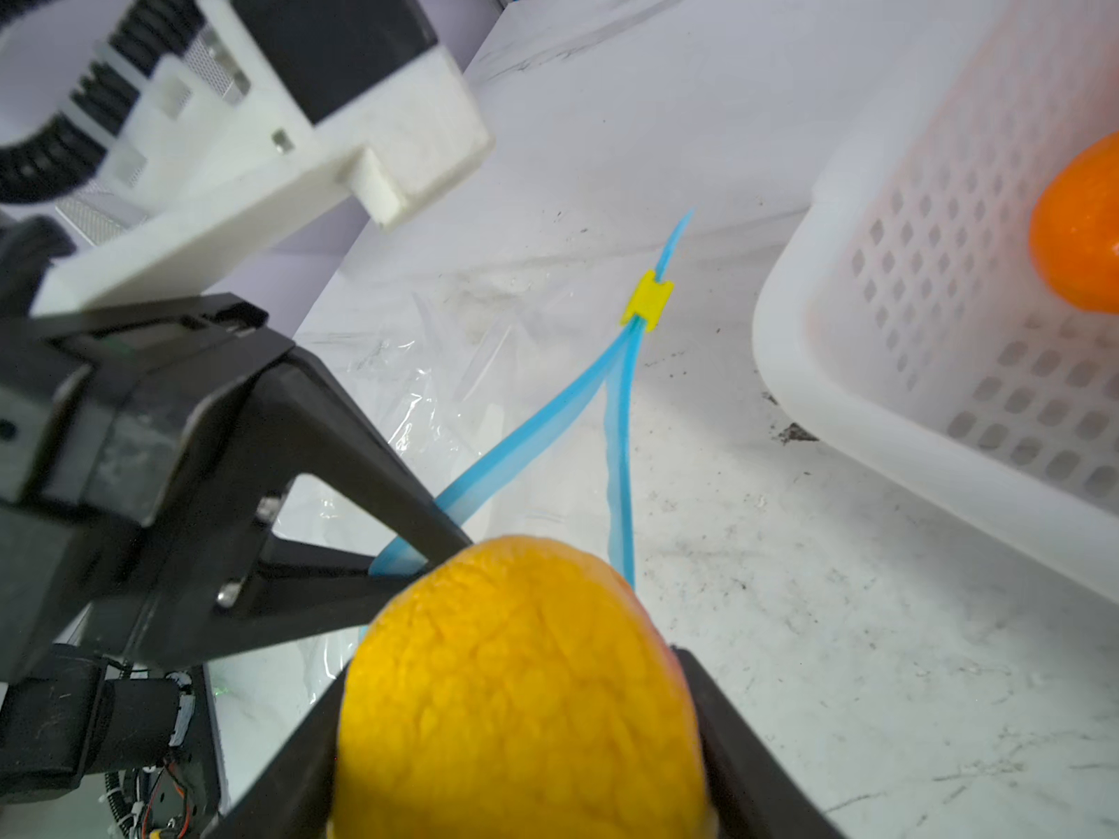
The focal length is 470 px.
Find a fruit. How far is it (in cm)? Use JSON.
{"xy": [517, 723], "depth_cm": 5.9}
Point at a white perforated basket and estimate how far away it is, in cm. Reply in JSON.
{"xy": [923, 354], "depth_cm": 18.0}
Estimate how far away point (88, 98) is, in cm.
8.8
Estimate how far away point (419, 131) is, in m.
0.094
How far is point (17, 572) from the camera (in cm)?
7.2
